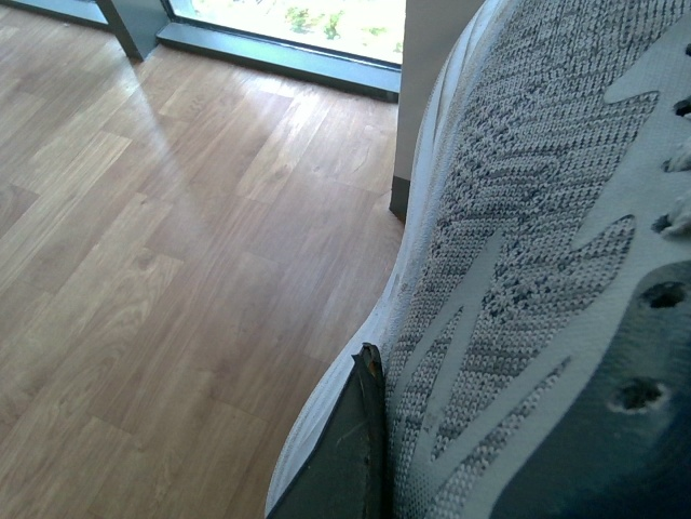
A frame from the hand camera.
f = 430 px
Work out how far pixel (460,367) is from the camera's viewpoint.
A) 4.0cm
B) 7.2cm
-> B)
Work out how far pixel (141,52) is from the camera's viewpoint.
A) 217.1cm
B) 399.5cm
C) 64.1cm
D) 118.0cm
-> D)
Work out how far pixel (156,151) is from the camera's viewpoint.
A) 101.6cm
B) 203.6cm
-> A)
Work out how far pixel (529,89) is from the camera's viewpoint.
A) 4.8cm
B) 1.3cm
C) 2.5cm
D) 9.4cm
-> D)
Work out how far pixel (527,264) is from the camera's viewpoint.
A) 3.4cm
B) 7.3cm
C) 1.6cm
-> B)
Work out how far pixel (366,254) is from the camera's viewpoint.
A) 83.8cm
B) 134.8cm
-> A)
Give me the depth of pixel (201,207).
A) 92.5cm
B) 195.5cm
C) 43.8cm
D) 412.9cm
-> A)
